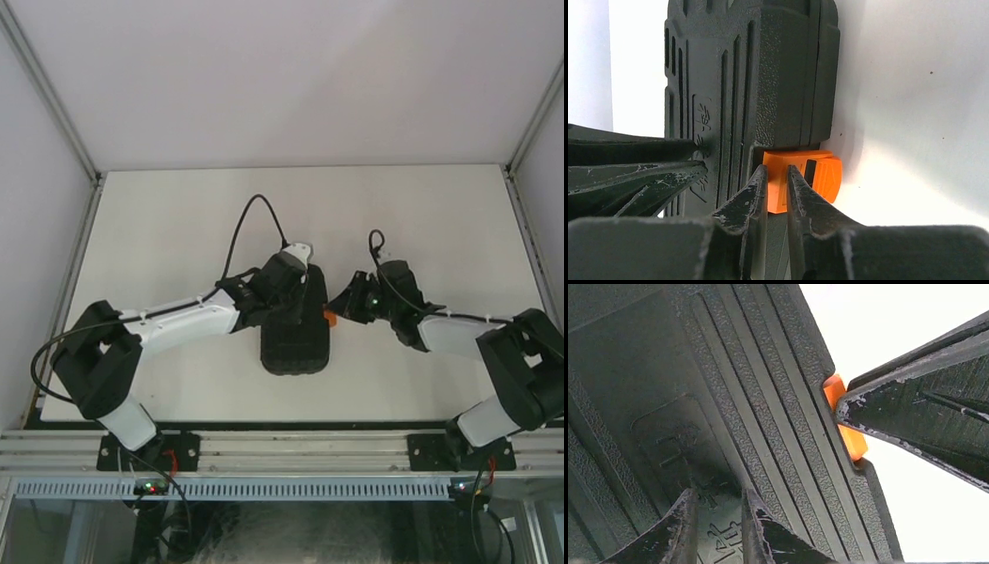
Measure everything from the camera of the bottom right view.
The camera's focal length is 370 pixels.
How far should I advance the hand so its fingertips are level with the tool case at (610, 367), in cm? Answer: 2.4 cm
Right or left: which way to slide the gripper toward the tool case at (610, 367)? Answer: Left
